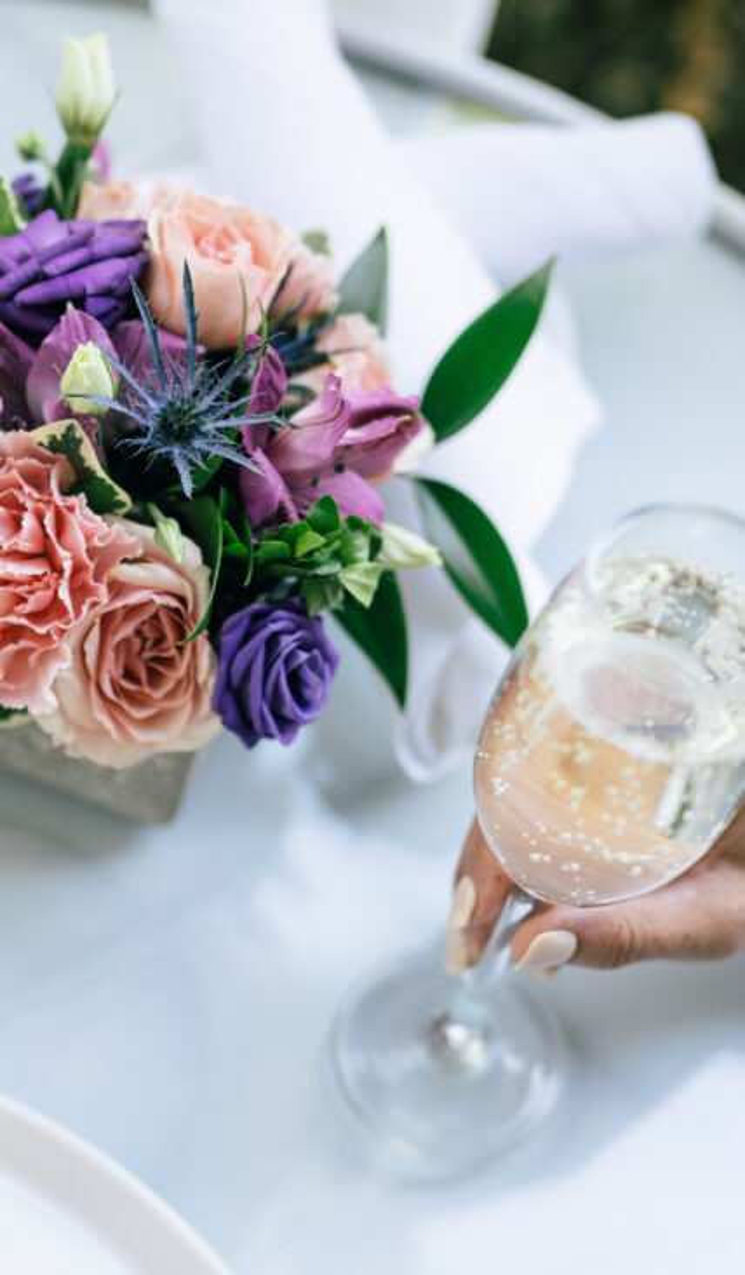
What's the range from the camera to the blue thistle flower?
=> 47.6 cm
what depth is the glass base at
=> 55.0 cm
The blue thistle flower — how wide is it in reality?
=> 5.3 cm
